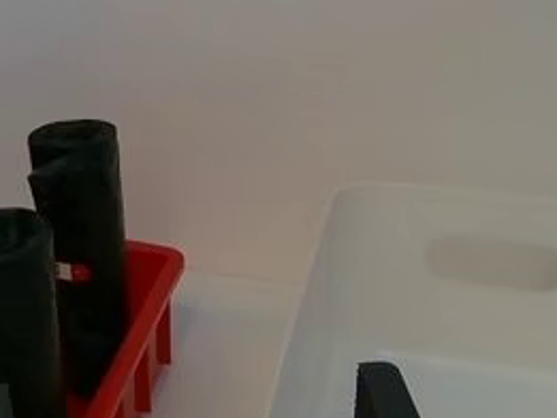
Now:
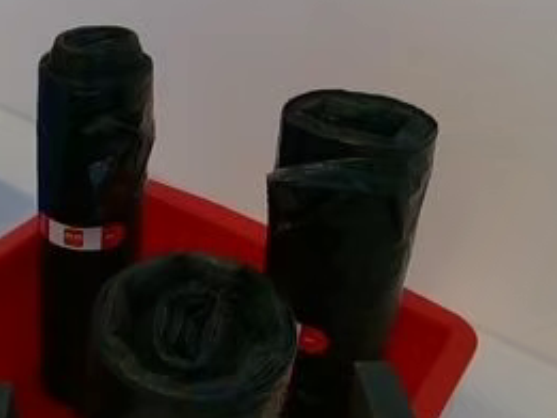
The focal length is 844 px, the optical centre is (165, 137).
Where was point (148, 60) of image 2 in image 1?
out of view
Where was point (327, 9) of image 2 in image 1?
[50, 81]
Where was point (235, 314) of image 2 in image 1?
[21, 228]
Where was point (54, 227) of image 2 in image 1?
out of view
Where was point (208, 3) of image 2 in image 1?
out of view
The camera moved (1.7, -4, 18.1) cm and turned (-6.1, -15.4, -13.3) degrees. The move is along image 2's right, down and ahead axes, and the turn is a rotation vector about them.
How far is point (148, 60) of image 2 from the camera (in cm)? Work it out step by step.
Match in image 1: out of view, so can't triangulate
Depth by eye ≈ 29.7 cm
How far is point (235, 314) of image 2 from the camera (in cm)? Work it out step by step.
Match in image 1: (21, 228)
Lens distortion: small
Corrected for the turn = (21, 228) rotated by (6.1, 15.4, 13.3) degrees = (241, 129)
Shift in y = 129 - 314 = -185 px
Pixels from centre = 129 - 137 = -8 px
Depth = (focal length · move down - pixels from centre · move ahead) / shift = (844 · (-4) - (-8) · 18.1) / (-185) = (-3376 - (-144.8)) / (-185) = -3231.2 / (-185) = 17.5 cm
